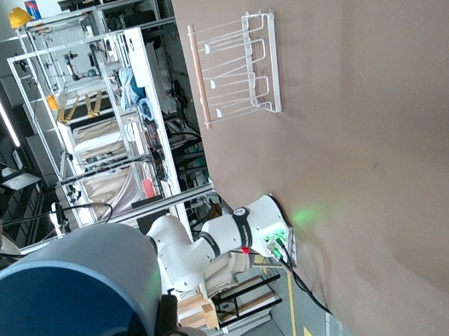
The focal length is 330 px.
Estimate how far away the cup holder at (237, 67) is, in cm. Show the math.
Actual span ≈ 27.2 cm
Opposite edges: (230, 21), (247, 112)
Apparent span = √((247 − 230)² + (112 − 21)²) = 93 px
Distance from the camera = focal length × actual span ÷ apparent span = 330 × 27.2 ÷ 93 = 96.5 cm
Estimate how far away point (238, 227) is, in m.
1.051
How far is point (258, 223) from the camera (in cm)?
105.2
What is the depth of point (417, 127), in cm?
49.4
